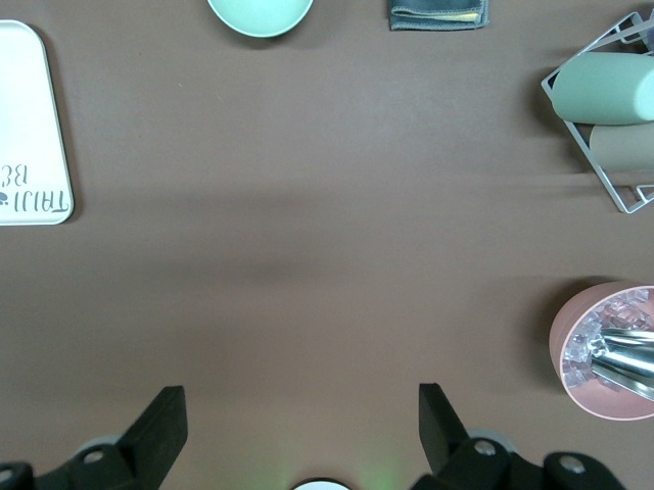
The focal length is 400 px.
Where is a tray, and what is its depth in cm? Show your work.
Position in the image: (35, 183)
Edges: (36, 35), (36, 224)
Apparent size = 224 - 35 = 189 px
True size ≈ 25.3 cm
Distance = focal length × true size / apparent size = 400 × 25.3 / 189 = 53.5 cm
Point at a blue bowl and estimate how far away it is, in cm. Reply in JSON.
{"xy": [250, 17], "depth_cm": 48.6}
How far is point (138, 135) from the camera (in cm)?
54.2
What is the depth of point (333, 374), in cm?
62.6
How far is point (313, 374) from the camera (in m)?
0.63
